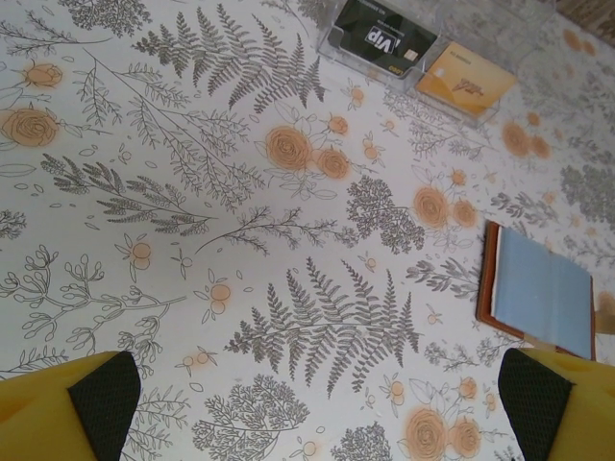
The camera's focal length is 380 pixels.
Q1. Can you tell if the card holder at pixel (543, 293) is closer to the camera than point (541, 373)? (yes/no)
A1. no

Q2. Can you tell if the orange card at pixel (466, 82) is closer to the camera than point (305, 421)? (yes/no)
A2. no

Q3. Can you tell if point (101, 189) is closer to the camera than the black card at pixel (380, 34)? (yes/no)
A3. yes

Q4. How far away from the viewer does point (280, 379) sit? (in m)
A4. It's roughly 0.256 metres from the lens.

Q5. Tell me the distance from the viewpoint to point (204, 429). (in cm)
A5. Maybe 23.0 centimetres.

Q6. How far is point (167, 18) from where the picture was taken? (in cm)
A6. Maybe 29.5 centimetres.

